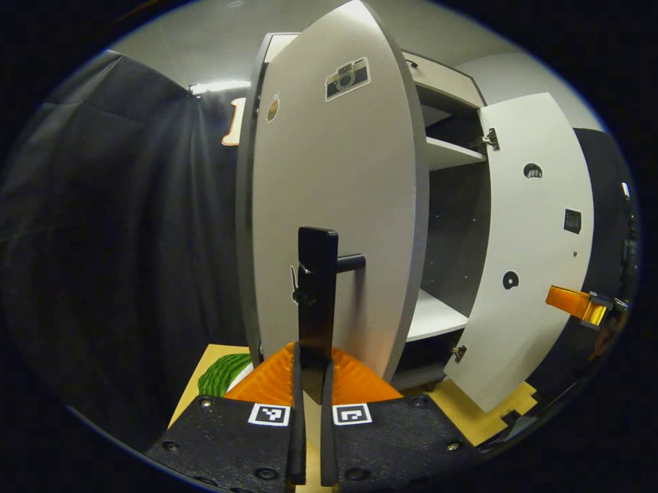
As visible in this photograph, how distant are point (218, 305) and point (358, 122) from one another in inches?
36.92

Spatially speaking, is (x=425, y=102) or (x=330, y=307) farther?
(x=425, y=102)

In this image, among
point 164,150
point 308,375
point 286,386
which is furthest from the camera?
point 164,150

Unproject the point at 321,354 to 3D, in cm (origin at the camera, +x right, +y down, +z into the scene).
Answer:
(-0.3, 6.7, 10.7)

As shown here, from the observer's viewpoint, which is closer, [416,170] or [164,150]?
[416,170]

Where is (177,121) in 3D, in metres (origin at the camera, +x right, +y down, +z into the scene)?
(-0.639, -0.628, 0.630)

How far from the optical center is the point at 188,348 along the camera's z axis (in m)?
0.730

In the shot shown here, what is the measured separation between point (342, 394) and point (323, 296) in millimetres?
56

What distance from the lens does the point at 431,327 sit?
43.2cm

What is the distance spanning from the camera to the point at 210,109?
683 millimetres

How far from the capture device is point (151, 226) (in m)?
0.620

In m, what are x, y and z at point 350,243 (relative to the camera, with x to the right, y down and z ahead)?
(0.012, -0.002, 0.125)

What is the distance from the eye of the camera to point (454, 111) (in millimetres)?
388

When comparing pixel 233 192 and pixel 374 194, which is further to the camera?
pixel 233 192

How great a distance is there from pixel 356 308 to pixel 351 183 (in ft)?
0.269

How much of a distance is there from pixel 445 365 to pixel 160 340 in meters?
1.021

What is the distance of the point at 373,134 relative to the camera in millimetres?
99

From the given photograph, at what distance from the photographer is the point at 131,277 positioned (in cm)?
53.4

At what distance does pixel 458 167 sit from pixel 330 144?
487 mm

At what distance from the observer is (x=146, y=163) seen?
1.801 ft

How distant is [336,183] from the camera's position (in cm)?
13.0

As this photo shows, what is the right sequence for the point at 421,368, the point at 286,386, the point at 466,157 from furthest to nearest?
1. the point at 421,368
2. the point at 466,157
3. the point at 286,386

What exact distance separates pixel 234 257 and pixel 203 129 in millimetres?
650
